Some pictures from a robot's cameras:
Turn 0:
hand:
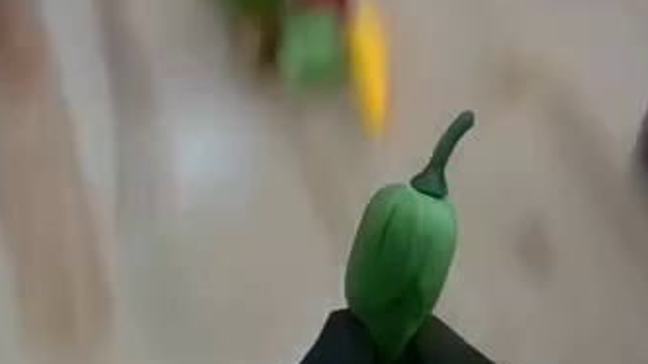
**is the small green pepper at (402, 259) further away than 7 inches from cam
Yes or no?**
no

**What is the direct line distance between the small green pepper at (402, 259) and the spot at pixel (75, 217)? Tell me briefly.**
About 9.0 inches, straight-line.

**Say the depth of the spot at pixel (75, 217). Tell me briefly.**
Close to 11.4 inches.

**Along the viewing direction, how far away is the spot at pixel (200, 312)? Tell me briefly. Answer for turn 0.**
About 10.3 inches.

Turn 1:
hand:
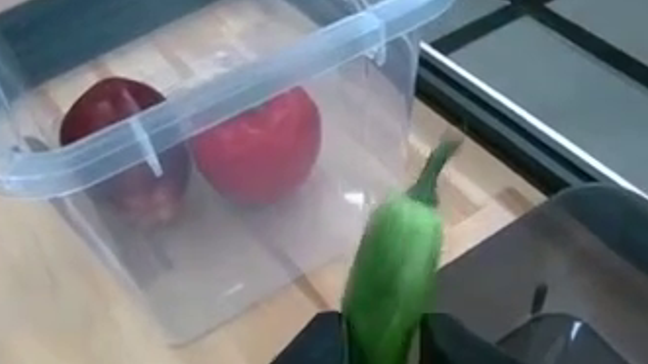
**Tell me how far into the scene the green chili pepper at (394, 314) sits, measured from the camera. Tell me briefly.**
About 4.2 inches from the camera.

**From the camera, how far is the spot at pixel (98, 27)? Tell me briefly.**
I'd estimate 18.5 inches.

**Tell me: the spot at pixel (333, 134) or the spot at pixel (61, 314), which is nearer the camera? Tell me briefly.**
It looks like the spot at pixel (333, 134) is nearer.

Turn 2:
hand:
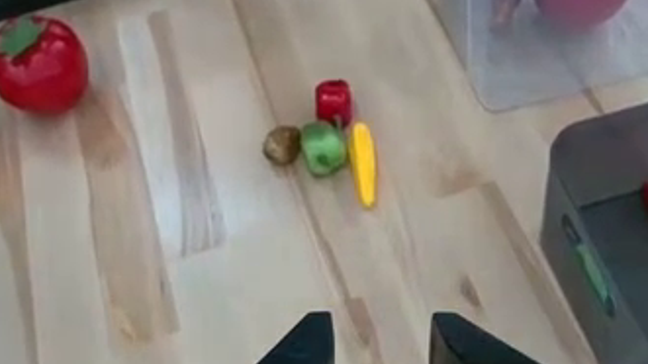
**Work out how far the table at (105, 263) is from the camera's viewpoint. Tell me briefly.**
About 16.3 inches.

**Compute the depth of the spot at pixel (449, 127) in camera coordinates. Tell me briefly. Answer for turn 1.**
Roughly 15.5 inches from the viewpoint.

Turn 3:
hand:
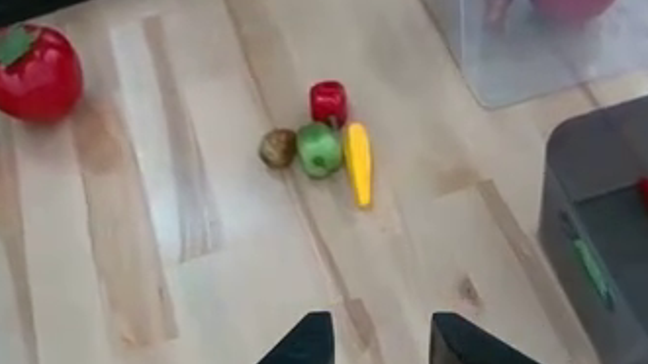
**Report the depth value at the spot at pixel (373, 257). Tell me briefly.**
About 15.6 inches.

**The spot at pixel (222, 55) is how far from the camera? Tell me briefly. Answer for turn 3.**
Roughly 20.0 inches from the viewpoint.

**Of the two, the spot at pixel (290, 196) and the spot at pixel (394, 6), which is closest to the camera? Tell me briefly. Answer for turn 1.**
The nearer one is the spot at pixel (394, 6).

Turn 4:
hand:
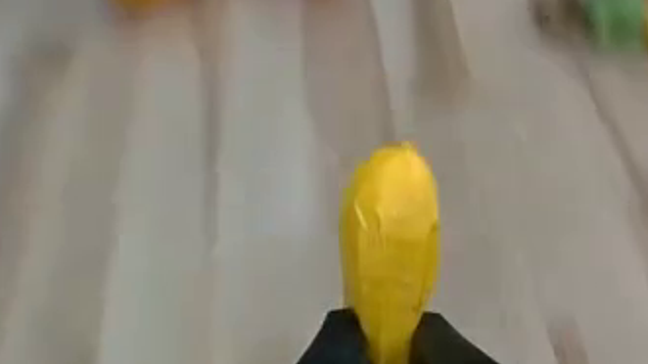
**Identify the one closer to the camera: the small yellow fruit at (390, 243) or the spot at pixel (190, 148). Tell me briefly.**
That would be the small yellow fruit at (390, 243).

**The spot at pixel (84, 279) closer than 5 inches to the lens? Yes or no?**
no

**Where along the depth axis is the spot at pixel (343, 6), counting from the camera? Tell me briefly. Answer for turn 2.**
About 20.6 inches from the camera.

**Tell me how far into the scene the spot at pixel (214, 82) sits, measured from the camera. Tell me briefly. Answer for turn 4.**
About 14.0 inches.

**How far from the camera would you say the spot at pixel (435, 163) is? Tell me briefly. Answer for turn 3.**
It's roughly 16.9 inches from the lens.

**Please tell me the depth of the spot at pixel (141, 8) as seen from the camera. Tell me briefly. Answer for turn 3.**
It's roughly 21.7 inches from the lens.

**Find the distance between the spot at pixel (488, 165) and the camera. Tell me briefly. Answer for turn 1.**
Looks like 14.6 inches.

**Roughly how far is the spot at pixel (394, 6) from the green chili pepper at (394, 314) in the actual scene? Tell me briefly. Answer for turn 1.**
It comes to 5.7 inches.

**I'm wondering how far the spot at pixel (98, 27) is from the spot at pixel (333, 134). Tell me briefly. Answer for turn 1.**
Just about 10.9 inches.

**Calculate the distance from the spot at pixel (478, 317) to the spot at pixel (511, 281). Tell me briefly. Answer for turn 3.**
Around 1.3 inches.

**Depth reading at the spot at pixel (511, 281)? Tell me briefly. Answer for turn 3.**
That's 14.8 inches.

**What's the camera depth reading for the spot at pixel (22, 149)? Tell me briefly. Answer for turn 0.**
12.3 inches from the camera.

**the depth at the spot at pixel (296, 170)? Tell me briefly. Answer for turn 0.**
It's roughly 11.3 inches from the lens.

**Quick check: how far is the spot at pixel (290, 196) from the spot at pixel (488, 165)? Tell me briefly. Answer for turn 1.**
5.7 inches or so.

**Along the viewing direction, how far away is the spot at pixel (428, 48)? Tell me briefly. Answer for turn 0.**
Approximately 12.2 inches.

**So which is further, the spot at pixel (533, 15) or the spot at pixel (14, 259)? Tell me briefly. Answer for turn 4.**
The spot at pixel (533, 15) is the more distant one.

